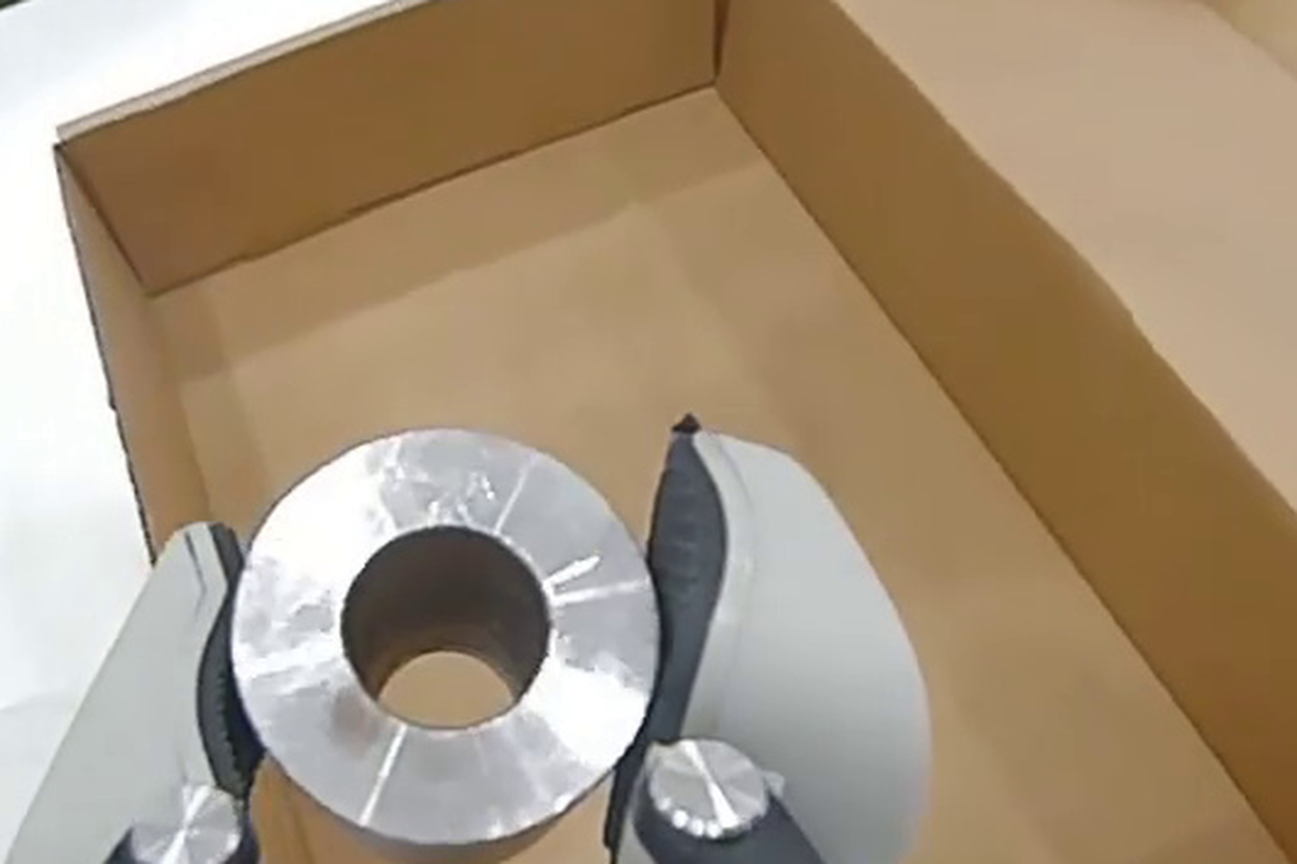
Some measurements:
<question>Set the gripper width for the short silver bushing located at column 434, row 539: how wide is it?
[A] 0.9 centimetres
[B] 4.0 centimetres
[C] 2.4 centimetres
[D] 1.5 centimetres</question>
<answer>[B] 4.0 centimetres</answer>
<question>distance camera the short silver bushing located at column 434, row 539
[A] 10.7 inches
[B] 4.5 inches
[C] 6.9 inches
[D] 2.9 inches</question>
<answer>[B] 4.5 inches</answer>
